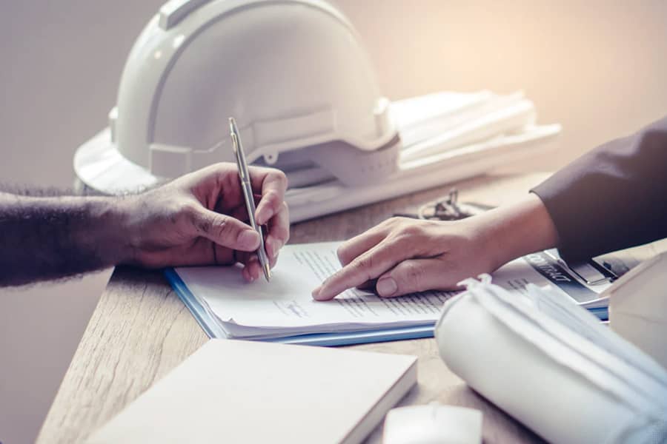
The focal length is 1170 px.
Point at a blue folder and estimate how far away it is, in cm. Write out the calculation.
Pixel: (313, 337)
Edges: (185, 304), (603, 319)
Span in pixels = sqrt((603 - 185)^2 + (319 - 304)^2) = 418 px
Actual span: about 29.0 cm
Distance from the camera = focal length * actual span / span in pixels = 1170 * 29.0 / 418 = 81.2 cm
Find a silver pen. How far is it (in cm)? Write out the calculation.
Pixel: (248, 195)
Edges: (230, 117), (267, 281)
Span in pixels = sqrt((267 - 230)^2 + (281 - 117)^2) = 168 px
Actual span: about 13.2 cm
Distance from the camera = focal length * actual span / span in pixels = 1170 * 13.2 / 168 = 91.9 cm
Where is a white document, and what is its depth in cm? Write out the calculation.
Pixel: (347, 307)
Edges: (199, 301), (602, 286)
Span in pixels = sqrt((602 - 199)^2 + (301 - 286)^2) = 403 px
Actual span: about 29.7 cm
Distance from the camera = focal length * actual span / span in pixels = 1170 * 29.7 / 403 = 86.2 cm
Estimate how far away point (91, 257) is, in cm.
94.8
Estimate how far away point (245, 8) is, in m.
1.030
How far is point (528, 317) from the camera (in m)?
0.703
